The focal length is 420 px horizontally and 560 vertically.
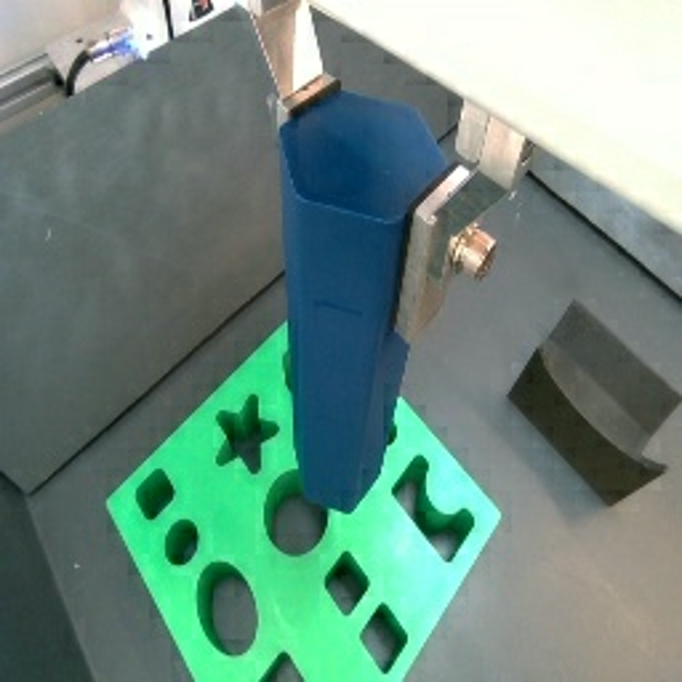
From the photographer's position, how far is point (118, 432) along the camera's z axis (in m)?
0.413

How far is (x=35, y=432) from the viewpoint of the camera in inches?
14.60

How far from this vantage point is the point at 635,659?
34.1cm

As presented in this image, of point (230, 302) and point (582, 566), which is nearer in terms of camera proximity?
point (582, 566)

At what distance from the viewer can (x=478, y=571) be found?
367 millimetres

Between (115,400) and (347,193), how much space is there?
366 millimetres

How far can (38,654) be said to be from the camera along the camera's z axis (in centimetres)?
30.0

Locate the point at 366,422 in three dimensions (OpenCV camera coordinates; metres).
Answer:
(0.014, 0.024, 0.173)

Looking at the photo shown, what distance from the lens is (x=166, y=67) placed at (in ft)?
1.265

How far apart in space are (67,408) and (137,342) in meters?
0.075

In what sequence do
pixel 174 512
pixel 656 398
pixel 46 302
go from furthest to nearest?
pixel 656 398 → pixel 46 302 → pixel 174 512

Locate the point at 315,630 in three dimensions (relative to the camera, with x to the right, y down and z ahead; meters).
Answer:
(-0.013, 0.157, 0.304)

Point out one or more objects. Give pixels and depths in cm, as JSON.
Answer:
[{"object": "green board", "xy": [193, 454], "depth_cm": 35.5}]

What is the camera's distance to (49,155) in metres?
0.340

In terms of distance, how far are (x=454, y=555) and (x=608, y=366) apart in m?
0.247

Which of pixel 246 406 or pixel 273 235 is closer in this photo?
pixel 246 406

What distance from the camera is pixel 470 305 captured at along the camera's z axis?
0.484m

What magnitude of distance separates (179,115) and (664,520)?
54.2 centimetres
